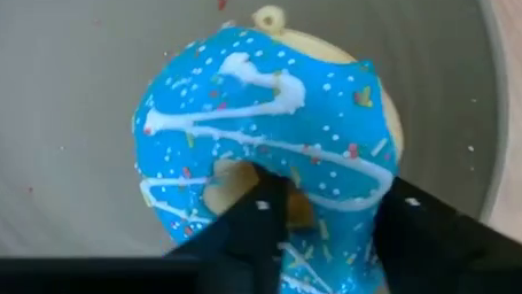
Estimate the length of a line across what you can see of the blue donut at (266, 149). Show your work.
True size ≈ 6.5 cm
Edge pixels: (153, 80), (376, 214)
Size in pixels = sqrt((376 - 153)^2 + (214 - 80)^2) = 260 px
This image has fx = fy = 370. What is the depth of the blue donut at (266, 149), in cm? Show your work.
Depth = focal length * true size / size in pixels = 370 * 6.5 / 260 = 9.2 cm
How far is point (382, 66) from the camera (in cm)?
11.9
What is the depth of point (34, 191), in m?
0.136
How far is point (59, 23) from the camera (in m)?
0.119
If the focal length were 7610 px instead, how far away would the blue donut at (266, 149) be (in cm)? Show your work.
Depth = focal length * true size / size in pixels = 7610 * 6.5 / 260 = 190.2 cm
